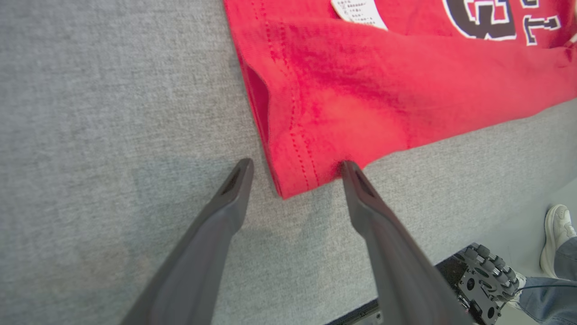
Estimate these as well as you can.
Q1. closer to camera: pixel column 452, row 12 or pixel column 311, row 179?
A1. pixel column 311, row 179

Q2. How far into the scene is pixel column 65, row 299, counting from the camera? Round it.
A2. 8 cm

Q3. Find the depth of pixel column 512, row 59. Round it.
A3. 15 cm

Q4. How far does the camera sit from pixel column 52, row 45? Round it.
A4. 8 cm

